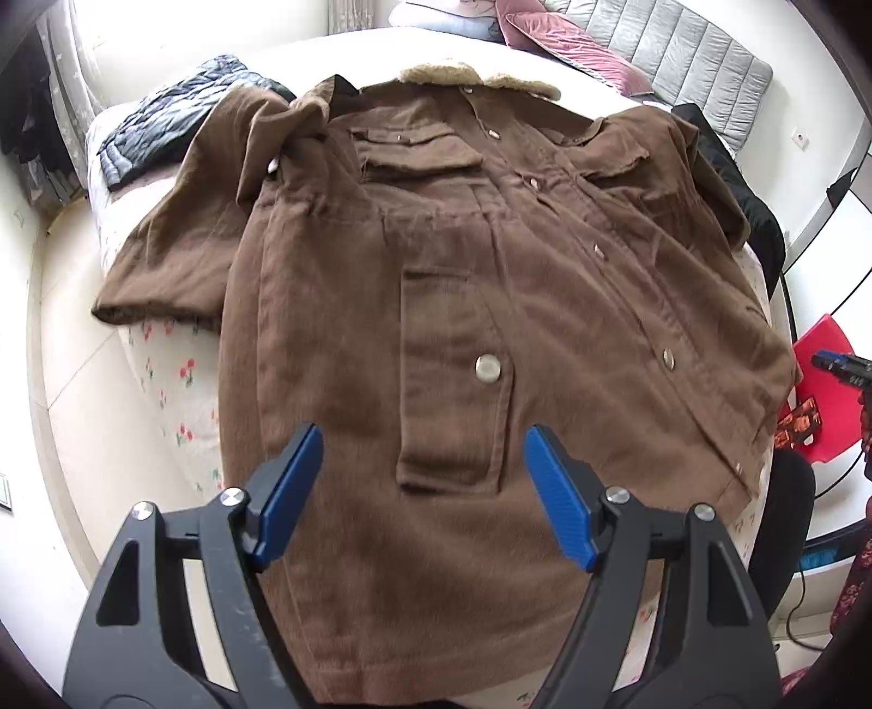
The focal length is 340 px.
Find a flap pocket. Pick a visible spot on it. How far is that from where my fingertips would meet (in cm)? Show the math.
Where the fingertips would meet: pixel (422, 434), depth ~ 13.1 cm
Flap pocket: pixel (452, 407), depth ~ 16.5 cm
Ahead = object depth - fingertip depth = 16.5 - 13.1 = 3.4 cm
Right of the fingertips ~ 1.5 cm
Down from the fingertips ~ -0.4 cm
Straight-line distance = sqrt(ahead**2 + right**2 + down**2) = sqrt(3.4**2 + 1.5**2 + (-0.4)**2) = 3.7 cm
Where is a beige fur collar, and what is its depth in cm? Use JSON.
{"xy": [452, 72], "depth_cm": 34.0}
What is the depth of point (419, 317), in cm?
19.1
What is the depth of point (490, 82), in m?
0.365
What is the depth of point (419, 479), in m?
0.146
